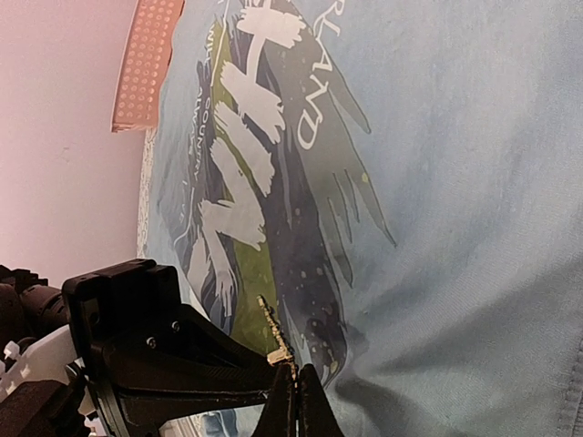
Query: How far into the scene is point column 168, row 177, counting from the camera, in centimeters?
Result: approx. 37.6 centimeters
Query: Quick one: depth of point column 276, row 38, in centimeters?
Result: approx. 15.7 centimeters
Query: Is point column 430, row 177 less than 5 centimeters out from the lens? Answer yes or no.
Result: no
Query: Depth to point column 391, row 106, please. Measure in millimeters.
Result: approx. 94 millimeters
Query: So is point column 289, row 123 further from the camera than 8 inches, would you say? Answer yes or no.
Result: no
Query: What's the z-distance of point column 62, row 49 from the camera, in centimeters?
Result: approx. 52.8 centimeters
